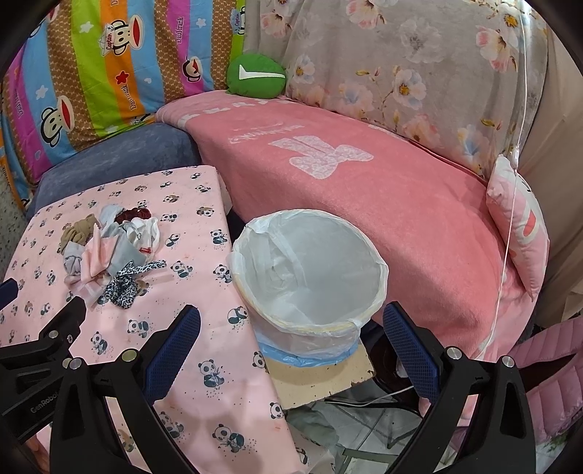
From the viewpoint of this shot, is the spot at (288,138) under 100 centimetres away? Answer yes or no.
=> yes
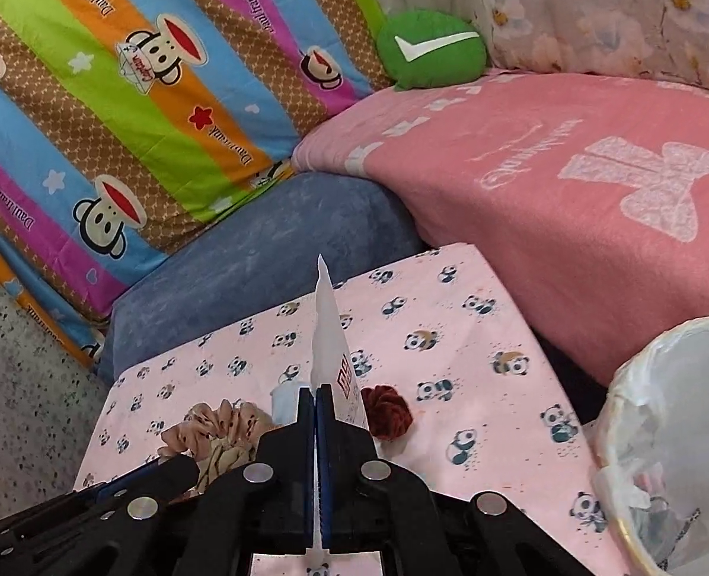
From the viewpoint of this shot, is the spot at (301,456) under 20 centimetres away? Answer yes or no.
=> yes
